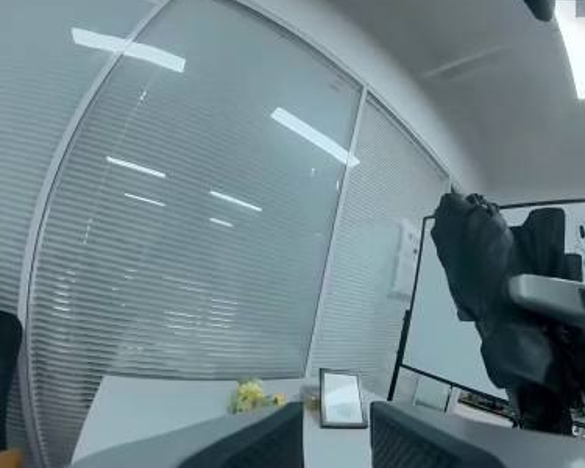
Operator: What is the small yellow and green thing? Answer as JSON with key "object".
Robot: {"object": "flowers, possibly artificial"}
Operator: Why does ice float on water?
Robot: Ice is less dense than liquid water because water expands as it freezes.
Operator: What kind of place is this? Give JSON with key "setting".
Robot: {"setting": "office or meeting room"}
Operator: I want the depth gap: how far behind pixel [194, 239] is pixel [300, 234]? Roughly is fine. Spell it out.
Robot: Eight inches
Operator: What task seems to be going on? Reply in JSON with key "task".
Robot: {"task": "unclear; possibly handling items on a desk"}
